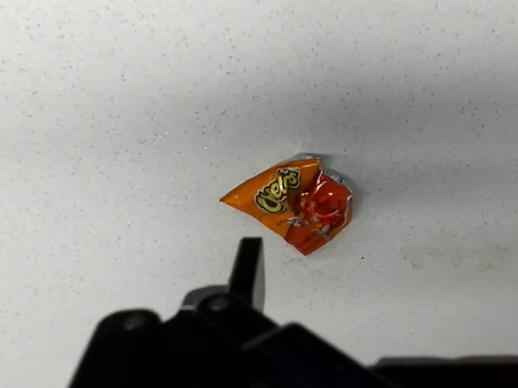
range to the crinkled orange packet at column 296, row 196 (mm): 496
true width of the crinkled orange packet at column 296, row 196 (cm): 10.6
